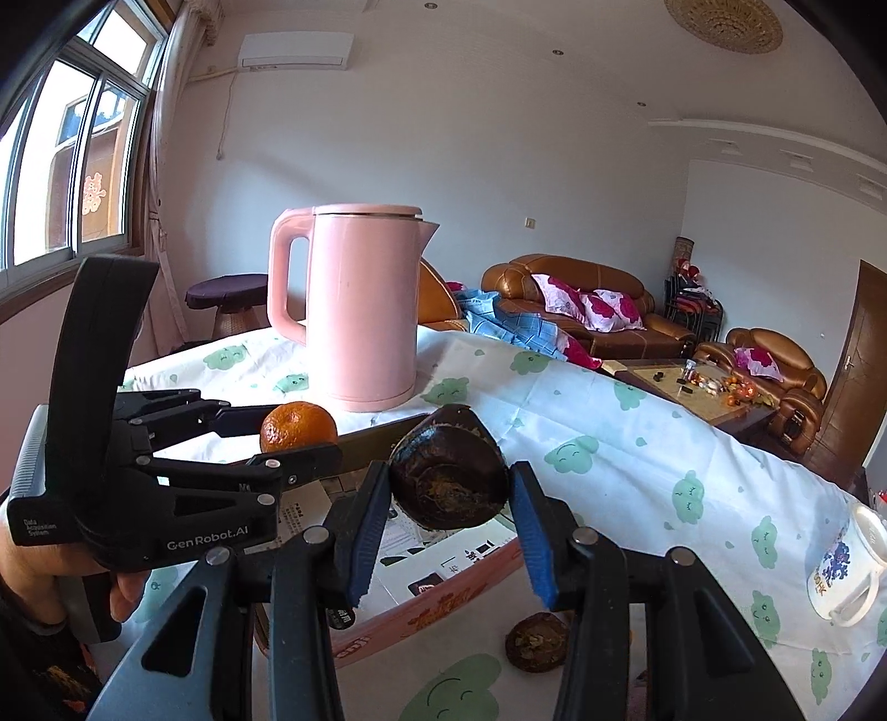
To reach the mandarin located at (297, 426), the dark brown wrinkled fruit located at (448, 485) would have to move horizontally in the image, toward the left.
Against the dark brown wrinkled fruit located at (448, 485), in depth from the camera, the mandarin located at (297, 426) is farther.
